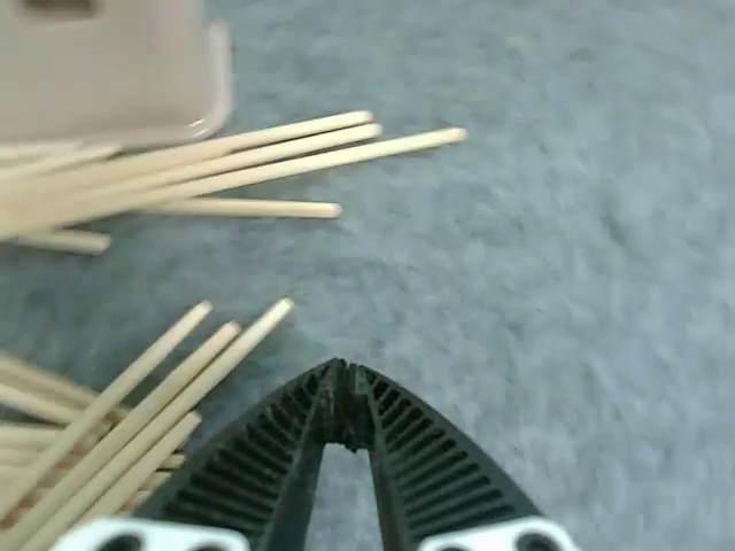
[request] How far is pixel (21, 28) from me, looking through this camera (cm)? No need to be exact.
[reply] It's about 16 centimeters away.
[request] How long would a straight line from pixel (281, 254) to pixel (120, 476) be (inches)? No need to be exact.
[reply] Somewhere around 3 inches.
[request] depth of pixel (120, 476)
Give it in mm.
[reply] It's 151 millimeters away.
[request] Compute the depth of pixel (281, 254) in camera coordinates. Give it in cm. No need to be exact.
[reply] I'd estimate 19 centimeters.
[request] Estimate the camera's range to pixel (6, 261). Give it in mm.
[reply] Roughly 182 millimeters from the viewpoint.
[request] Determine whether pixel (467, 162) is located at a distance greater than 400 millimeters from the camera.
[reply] No
